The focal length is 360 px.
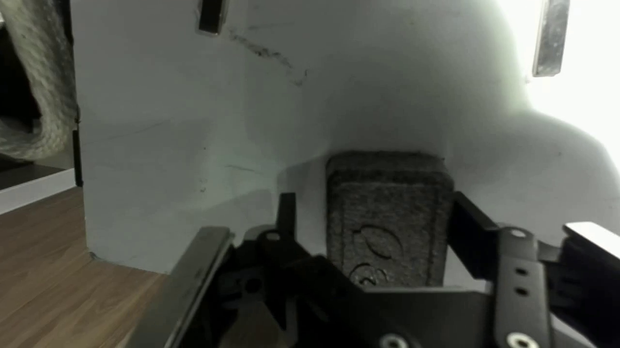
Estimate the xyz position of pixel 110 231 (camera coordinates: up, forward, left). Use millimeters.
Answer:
(-32, 197, 110)

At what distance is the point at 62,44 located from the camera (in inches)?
7.35

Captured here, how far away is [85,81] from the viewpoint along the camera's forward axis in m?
0.176

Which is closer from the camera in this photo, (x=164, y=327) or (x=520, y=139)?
(x=164, y=327)

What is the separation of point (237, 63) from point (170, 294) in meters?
0.109

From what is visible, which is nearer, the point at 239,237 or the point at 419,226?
the point at 419,226

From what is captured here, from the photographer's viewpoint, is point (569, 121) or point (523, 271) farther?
point (569, 121)

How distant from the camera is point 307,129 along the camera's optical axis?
0.542ft

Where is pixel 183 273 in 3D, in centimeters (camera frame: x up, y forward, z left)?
(-2.7, 9.8, 3.5)

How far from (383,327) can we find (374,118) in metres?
0.105

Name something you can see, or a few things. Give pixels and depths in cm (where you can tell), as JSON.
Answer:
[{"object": "dark strip", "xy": [211, 17], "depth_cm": 15.8}, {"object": "silvery strip", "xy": [551, 40], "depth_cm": 14.1}, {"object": "thick rope", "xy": [43, 73]}, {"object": "pale bench", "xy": [169, 96], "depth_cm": 17.1}]

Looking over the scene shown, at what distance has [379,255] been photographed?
0.142 metres

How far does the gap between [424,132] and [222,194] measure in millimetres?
102

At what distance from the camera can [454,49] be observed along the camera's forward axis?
5.80 inches

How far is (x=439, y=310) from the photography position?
0.089m

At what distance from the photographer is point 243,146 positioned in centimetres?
17.2

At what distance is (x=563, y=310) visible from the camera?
117 mm

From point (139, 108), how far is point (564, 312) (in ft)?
0.635
